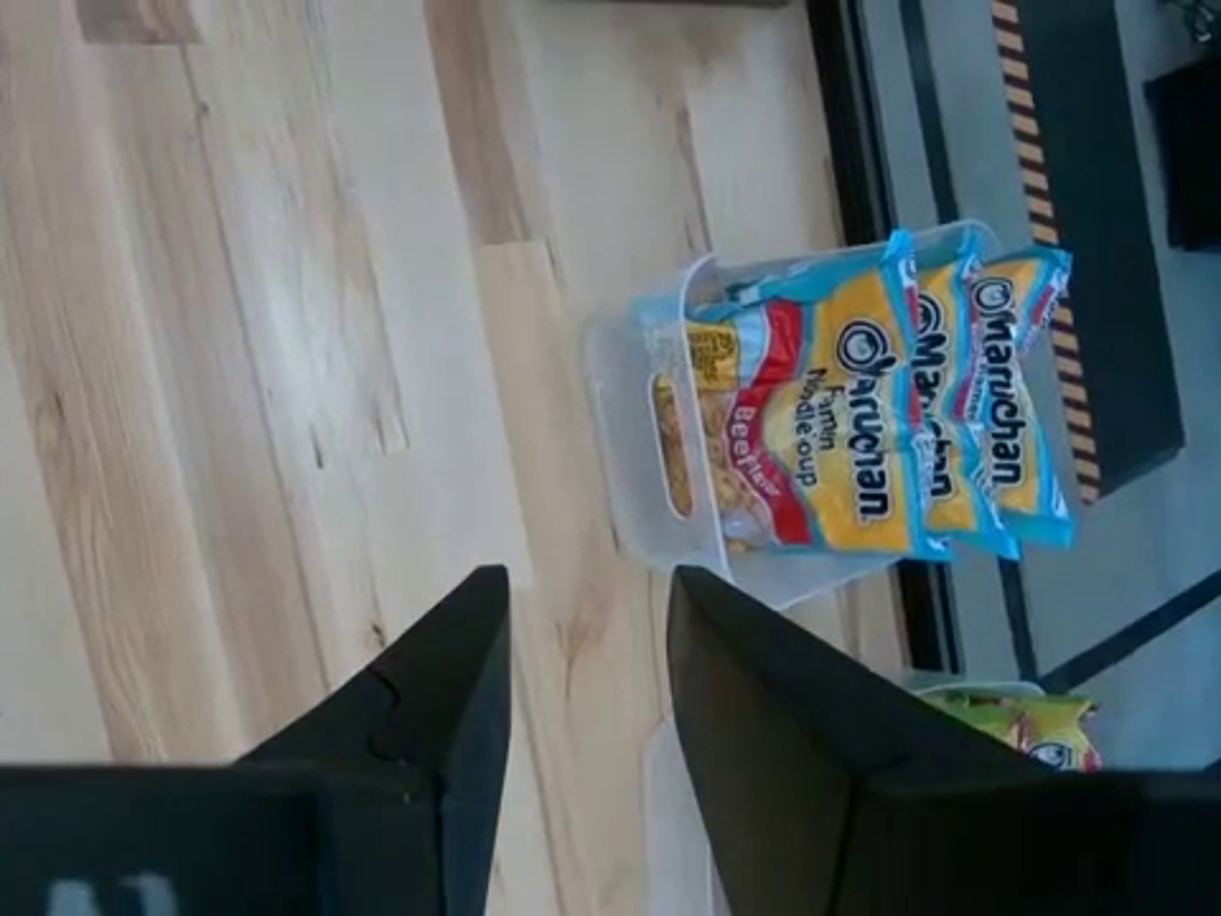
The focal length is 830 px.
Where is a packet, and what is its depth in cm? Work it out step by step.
Position in the image: (1021, 283)
Endpoints: (1021, 253), (1023, 538)
Apparent size = sqrt((1023 - 1021)^2 + (538 - 253)^2) = 285 px
True size: about 12.9 cm
Depth = focal length * true size / apparent size = 830 * 12.9 / 285 = 37.6 cm
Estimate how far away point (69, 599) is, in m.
0.283
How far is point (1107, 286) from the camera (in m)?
1.990
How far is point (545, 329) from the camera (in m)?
0.373
